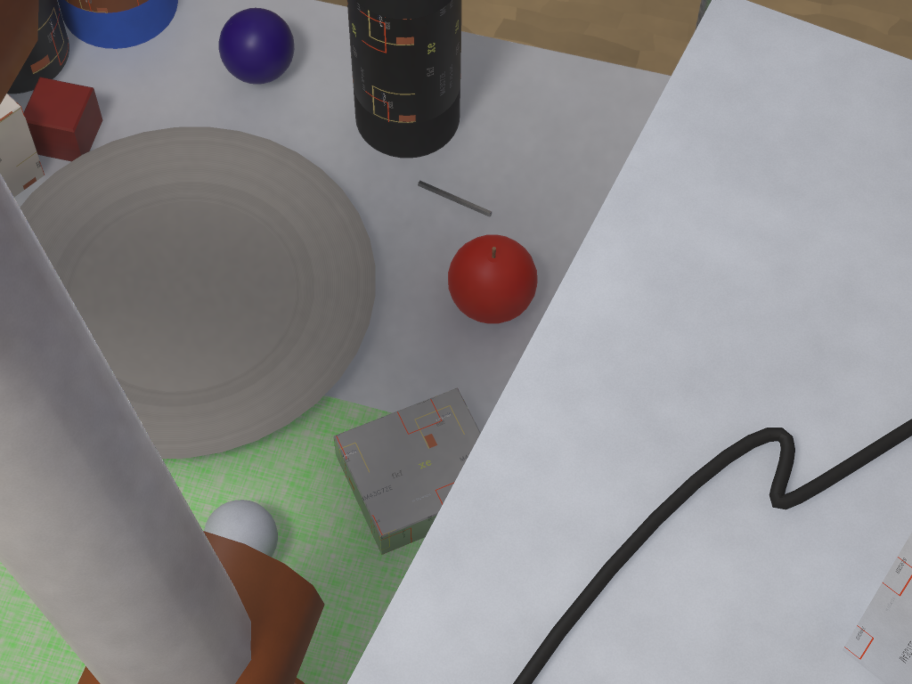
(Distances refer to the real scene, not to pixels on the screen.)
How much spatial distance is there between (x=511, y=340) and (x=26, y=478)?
0.591 m

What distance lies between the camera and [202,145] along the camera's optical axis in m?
1.214

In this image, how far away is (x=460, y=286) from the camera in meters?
1.126

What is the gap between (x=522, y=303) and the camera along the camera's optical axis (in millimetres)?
1129

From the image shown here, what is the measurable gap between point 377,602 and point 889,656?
44.1 cm

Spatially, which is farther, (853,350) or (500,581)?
(853,350)

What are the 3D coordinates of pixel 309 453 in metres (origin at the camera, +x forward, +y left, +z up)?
(1.109, 0.095, -0.072)

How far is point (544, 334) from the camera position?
0.779m

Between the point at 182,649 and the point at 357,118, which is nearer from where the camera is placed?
the point at 182,649

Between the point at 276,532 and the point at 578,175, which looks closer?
the point at 276,532

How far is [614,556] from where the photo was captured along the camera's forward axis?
0.719 m

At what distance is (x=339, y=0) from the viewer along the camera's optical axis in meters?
2.224

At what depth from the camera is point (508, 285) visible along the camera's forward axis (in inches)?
44.00

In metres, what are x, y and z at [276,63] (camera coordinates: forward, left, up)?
(1.227, 0.128, 0.199)

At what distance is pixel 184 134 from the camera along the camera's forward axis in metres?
1.216

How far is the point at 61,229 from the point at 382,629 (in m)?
0.567

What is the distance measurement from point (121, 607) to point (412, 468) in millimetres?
401
